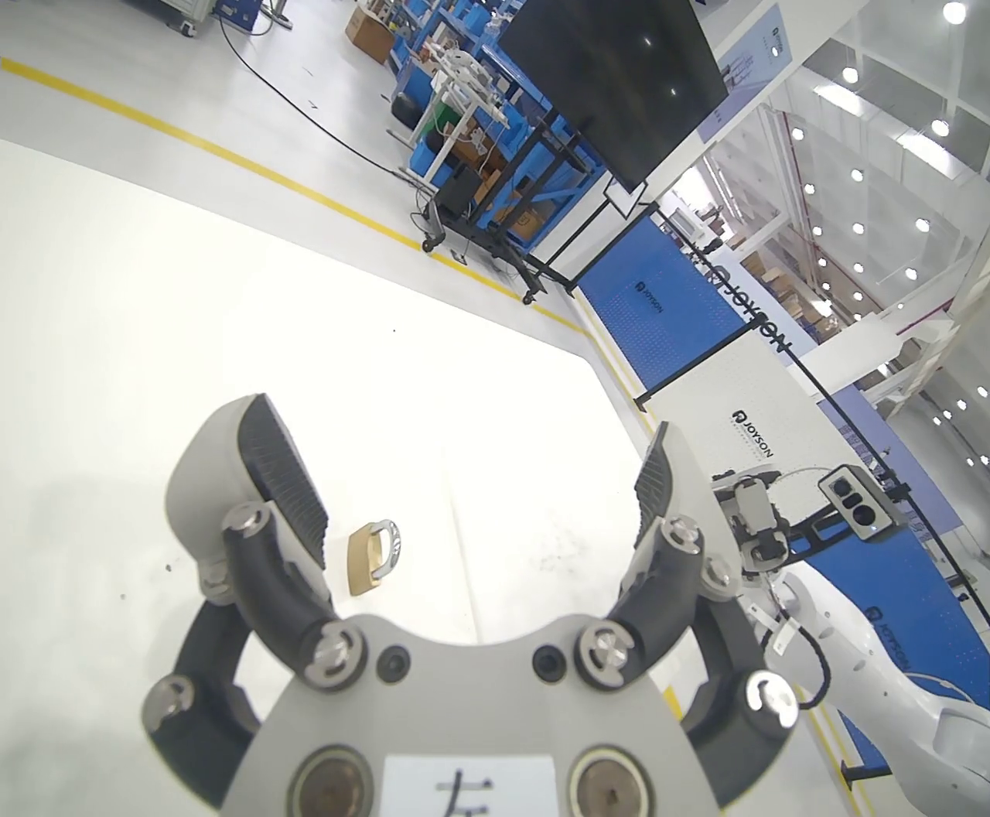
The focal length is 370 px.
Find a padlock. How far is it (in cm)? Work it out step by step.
Location: (371, 557)
Endpoints: (373, 522), (373, 588)
Span in the image = 588 − 522 = 66 px
True span ≈ 4.4 cm
Depth = focal length × true span / span in the image = 370 × 4.4 / 66 = 24.7 cm
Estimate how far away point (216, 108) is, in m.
1.668
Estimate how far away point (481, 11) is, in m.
3.117
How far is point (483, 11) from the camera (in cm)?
310.8
